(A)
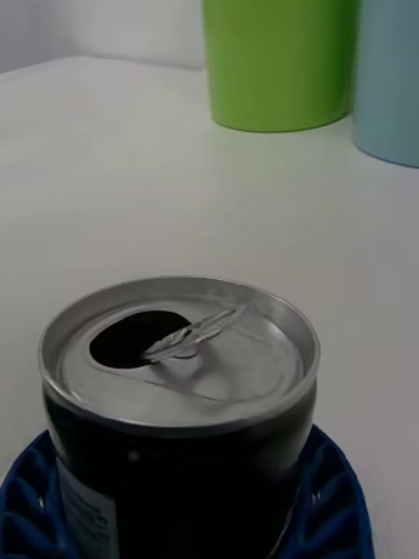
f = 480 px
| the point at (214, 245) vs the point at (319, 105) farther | the point at (319, 105) |
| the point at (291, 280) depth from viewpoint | 281 mm |
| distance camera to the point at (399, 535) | 163 mm |
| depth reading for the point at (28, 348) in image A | 248 mm |
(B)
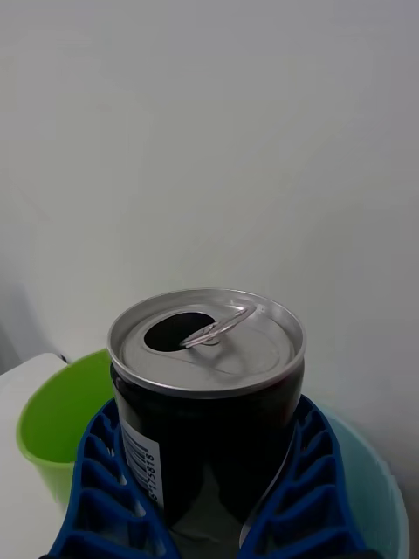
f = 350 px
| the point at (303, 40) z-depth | 191 mm |
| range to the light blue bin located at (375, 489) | 214 mm |
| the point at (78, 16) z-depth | 304 mm |
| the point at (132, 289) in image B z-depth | 440 mm |
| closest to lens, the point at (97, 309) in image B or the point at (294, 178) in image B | the point at (294, 178) in image B |
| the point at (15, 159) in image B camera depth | 528 mm |
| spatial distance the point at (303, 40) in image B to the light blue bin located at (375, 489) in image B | 274 mm |
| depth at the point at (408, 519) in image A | 168 mm |
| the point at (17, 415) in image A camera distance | 212 mm |
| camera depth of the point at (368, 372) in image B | 248 mm |
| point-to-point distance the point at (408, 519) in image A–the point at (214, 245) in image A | 193 mm |
